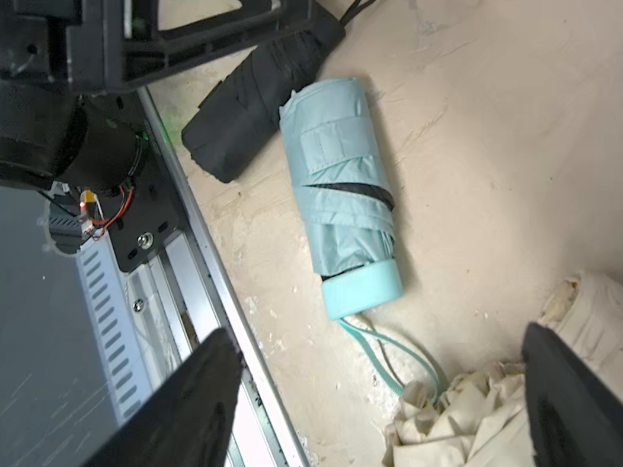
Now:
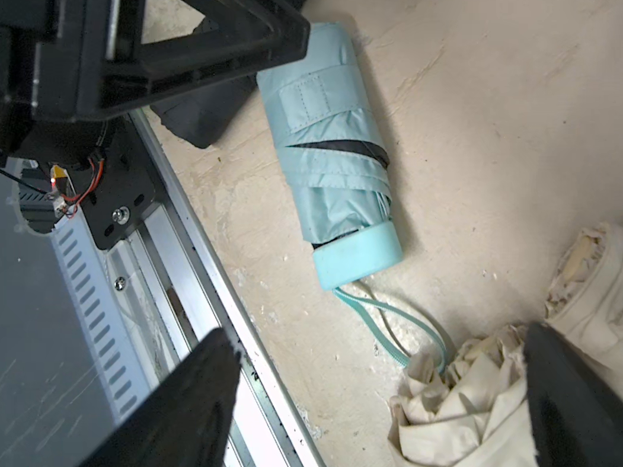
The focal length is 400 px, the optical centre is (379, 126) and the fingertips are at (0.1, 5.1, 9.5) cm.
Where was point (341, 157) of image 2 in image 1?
[352, 198]
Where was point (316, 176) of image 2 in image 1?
[328, 214]
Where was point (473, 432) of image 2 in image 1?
[459, 452]
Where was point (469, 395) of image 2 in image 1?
[457, 419]
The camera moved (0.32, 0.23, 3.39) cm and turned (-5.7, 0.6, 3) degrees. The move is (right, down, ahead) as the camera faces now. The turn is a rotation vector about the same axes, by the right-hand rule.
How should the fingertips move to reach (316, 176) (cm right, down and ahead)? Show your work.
Match in image 1: (328, 214)
Lens distortion: small
Without the rotation = (328, 214) rotated by (5.7, -0.6, -3) degrees = (328, 176)
Parallax in x = 328 − 316 = 12 px
Pixels from centre = 328 − 379 = -51 px
Depth = (focal length × move right − pixels from centre × move ahead) / parallax = (400 × 0.32 − (-51) × 3.39) / 12 = (128 − (-172.89)) / 12 = 300.89 / 12 = 25.1 cm
Right of the camera = (x − centre x) × depth / focal length = (316 − 379) × 25.1 / 400 = -4.0 cm
Down from the camera = (y − centre y) × depth / focal length = (176 − 126) × 25.1 / 400 = 3.1 cm
Offset = (right, down, depth) − fingertips = (-4.0, 3.1, 25.1) − (0.1, 5.1, 9.5) = (-4.1, -2.0, 15.6) cm
Is that point where the fingertips would close? no
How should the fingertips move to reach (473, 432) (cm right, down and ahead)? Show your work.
Match in image 1: (459, 452)
Lens distortion: small
Without the rotation = (459, 452) rotated by (5.7, -0.6, -3) degrees = (464, 386)
Parallax in y = 386 − 432 = -46 px
Pixels from centre = 386 − 126 = 260 px
Depth = (focal length × move down − pixels from centre × move ahead) / parallax = (400 × 0.23 − 260 × 3.39) / (-46) = (92 − 881.4) / (-46) = -789.4 / (-46) = 17.2 cm
Right of the camera ≈ 4.0 cm
Down from the camera ≈ 12.3 cm
Offset = (right, down, depth) − fingertips = (4.0, 12.3, 17.2) − (0.1, 5.1, 9.5) = (3.9, 7.2, 7.7) cm
Is that point where the fingertips would close? no
